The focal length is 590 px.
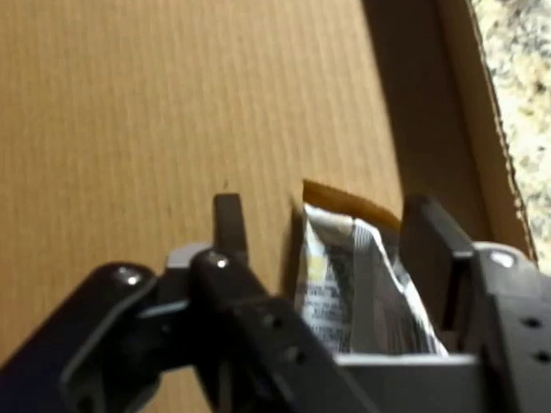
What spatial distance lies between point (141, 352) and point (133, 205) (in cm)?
20.3

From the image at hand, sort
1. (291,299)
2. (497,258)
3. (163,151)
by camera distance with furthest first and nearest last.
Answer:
1. (163,151)
2. (291,299)
3. (497,258)

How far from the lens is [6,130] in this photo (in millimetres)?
328

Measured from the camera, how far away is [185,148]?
0.307 meters

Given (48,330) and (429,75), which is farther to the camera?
(429,75)

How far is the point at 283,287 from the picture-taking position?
28.8 centimetres

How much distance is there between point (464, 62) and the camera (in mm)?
272

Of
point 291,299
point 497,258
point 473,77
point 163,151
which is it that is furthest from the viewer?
point 163,151

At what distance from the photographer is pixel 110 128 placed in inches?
12.46

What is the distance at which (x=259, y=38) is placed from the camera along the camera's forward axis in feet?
1.011

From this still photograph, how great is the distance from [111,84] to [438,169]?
17.9 cm

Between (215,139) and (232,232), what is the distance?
169 millimetres

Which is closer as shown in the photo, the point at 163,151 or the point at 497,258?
the point at 497,258

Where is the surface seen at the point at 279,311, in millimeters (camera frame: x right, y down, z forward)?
(0, 18, 102)

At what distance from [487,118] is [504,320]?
0.171 meters

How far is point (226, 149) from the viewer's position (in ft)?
0.994

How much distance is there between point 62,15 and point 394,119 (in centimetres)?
20.0

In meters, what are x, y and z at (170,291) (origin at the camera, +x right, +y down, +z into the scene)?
(-0.022, 0.018, 0.123)

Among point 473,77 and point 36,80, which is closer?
point 473,77

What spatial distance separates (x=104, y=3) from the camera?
1.075 ft

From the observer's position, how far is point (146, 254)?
0.994ft

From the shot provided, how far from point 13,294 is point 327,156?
18.6cm

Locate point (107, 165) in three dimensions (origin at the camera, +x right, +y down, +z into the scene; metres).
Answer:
(-0.092, -0.023, 0.314)
